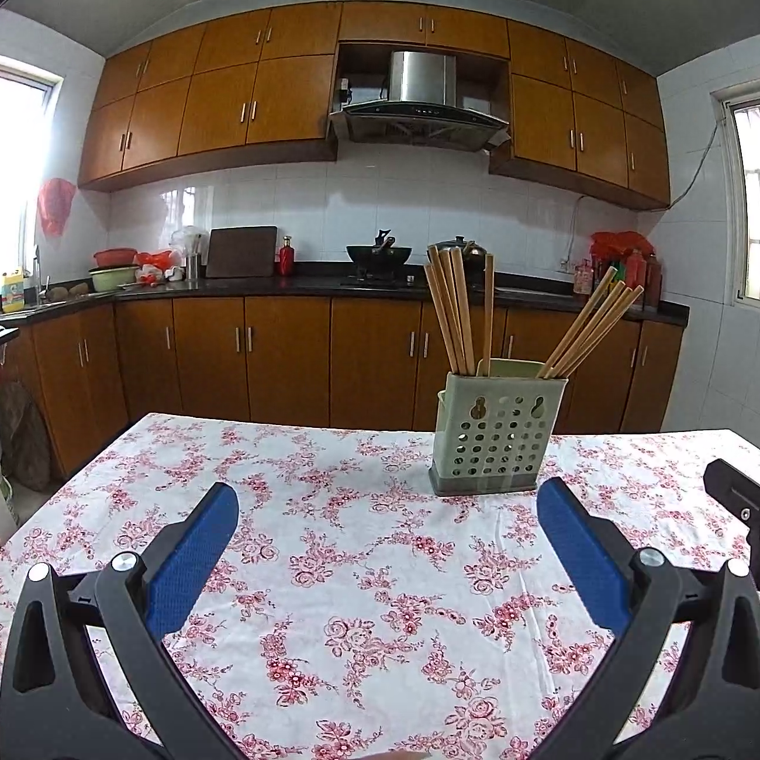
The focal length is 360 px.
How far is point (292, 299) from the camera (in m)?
1.441
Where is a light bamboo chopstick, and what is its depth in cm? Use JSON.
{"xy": [429, 270], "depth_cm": 28.0}
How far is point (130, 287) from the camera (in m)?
1.597
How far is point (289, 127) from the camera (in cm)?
137.1
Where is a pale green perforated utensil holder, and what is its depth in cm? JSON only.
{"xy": [494, 425], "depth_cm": 36.2}
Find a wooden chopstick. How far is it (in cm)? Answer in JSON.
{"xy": [455, 254], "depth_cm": 26.4}
